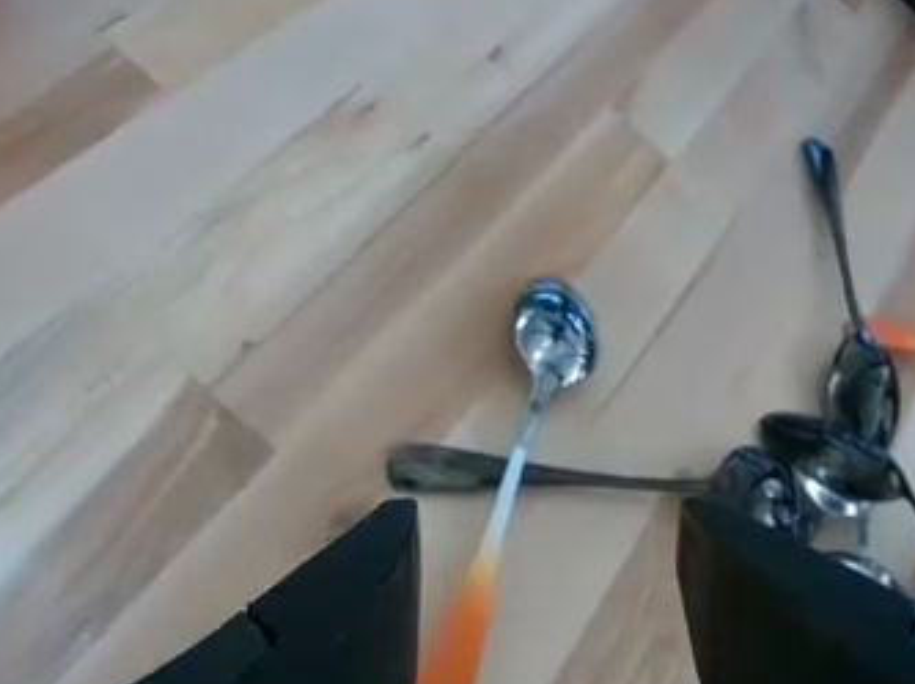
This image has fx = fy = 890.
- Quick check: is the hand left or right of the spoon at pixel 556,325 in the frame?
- Left
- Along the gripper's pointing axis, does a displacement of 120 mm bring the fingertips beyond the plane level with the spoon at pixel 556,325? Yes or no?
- No
